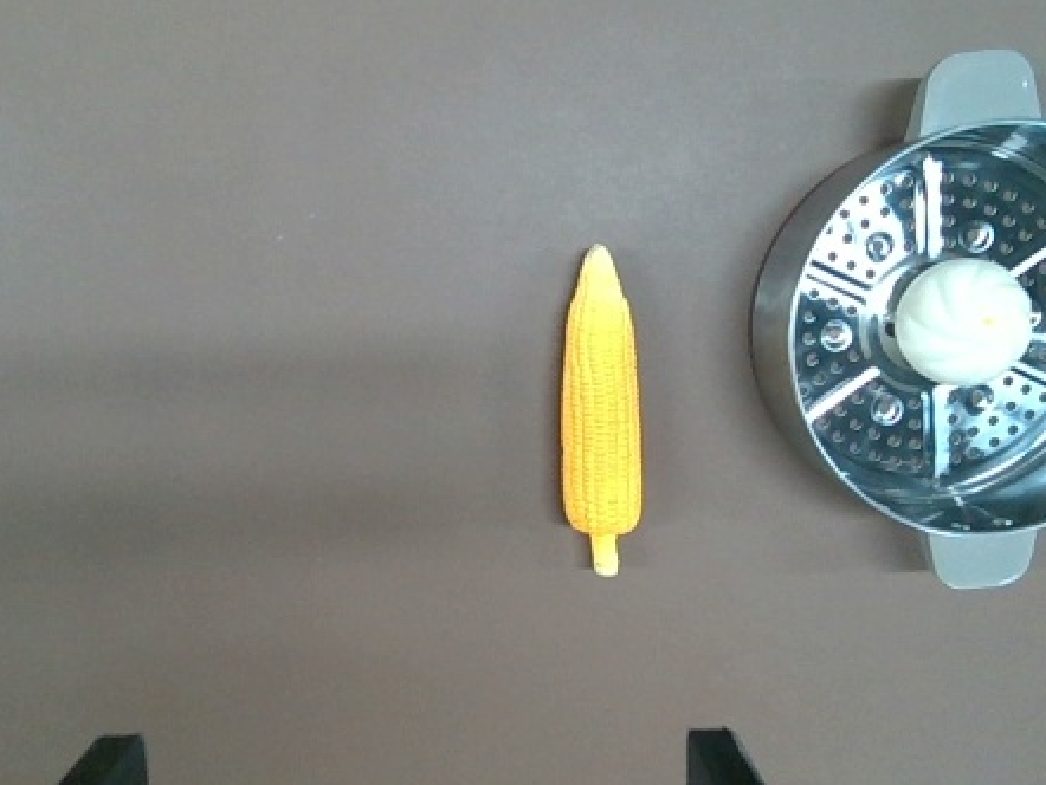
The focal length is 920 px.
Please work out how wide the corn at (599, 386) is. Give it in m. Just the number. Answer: 0.047
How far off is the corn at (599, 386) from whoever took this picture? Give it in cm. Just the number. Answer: 56.3
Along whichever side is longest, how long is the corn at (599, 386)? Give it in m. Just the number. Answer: 0.210
